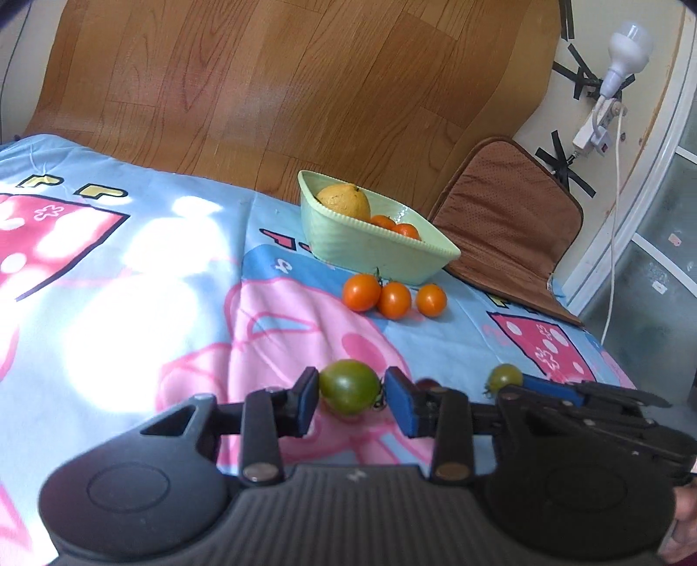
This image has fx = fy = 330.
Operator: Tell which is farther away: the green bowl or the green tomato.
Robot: The green bowl.
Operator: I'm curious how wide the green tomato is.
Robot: 2.8 cm.
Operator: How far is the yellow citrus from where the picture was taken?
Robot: 33.1 cm.
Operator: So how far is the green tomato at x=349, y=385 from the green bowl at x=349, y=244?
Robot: 17.1 cm.
